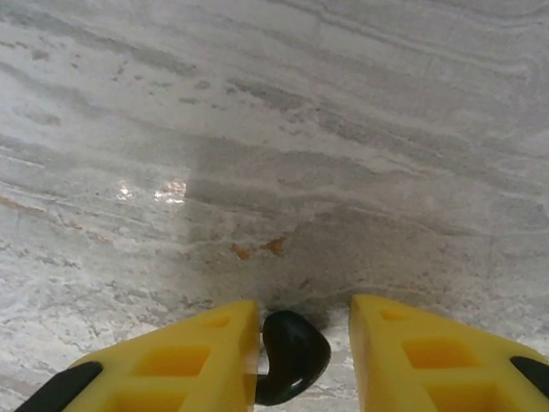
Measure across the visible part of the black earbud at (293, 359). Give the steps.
True span: about 1.3 cm
Endpoints: (267, 357), (327, 363)
Apparent span = sqrt((327 - 267)^2 + (363 - 357)^2) = 60 px
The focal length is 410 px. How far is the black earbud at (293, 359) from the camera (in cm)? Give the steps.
Depth = focal length * true span / apparent span = 410 * 1.3 / 60 = 8.9 cm
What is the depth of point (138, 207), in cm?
8.5
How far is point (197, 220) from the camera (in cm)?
8.5
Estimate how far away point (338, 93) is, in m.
0.07
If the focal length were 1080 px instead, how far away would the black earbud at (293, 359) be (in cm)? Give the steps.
Depth = focal length * true span / apparent span = 1080 * 1.3 / 60 = 23.4 cm
